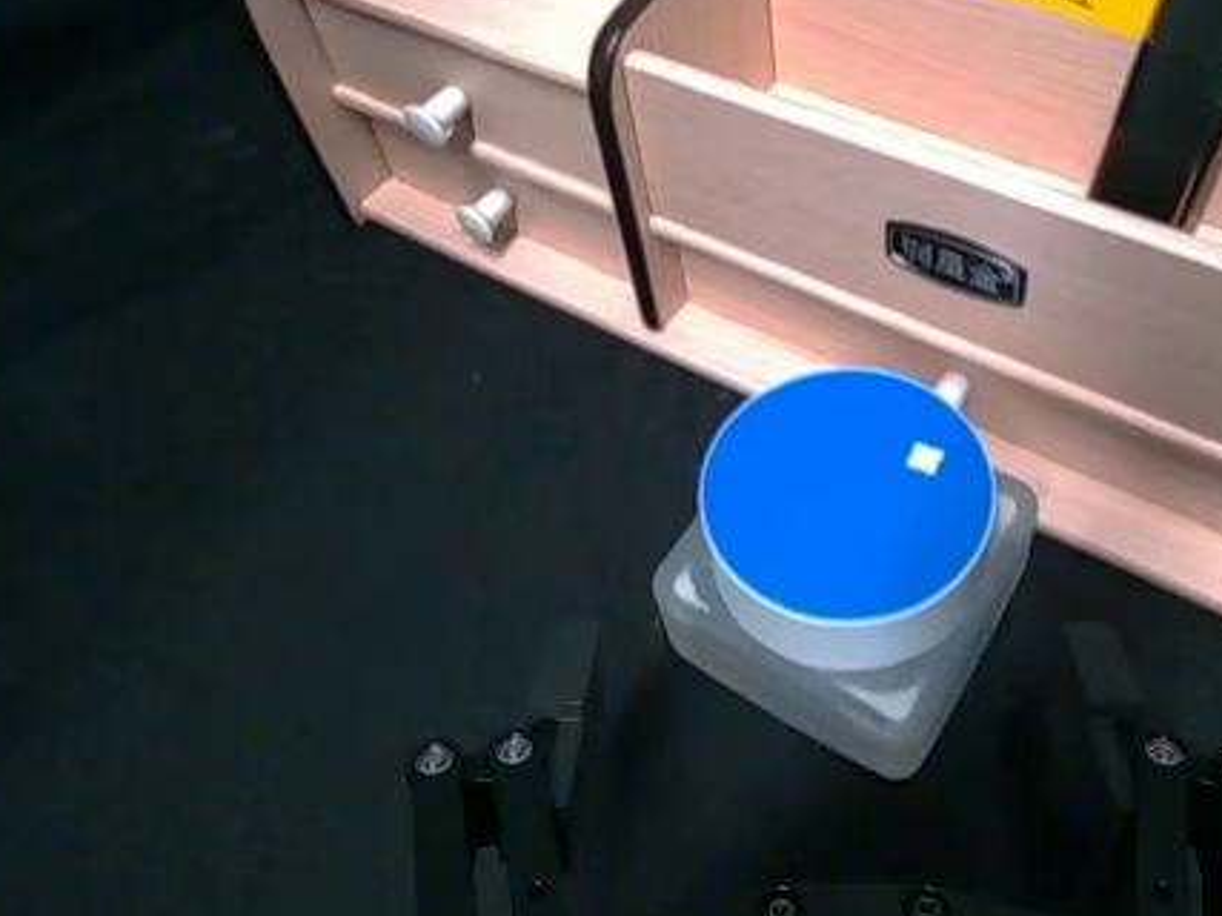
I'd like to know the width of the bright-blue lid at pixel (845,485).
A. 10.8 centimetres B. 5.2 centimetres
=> B
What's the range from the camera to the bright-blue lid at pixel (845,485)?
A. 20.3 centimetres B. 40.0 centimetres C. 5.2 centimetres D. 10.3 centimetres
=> A
